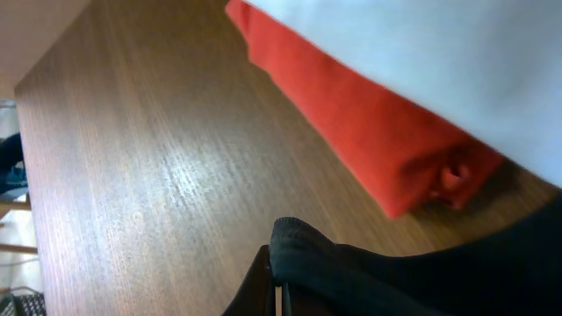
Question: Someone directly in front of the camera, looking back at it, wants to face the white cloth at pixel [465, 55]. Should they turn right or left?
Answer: left

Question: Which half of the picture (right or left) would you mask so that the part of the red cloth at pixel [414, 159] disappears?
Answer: right

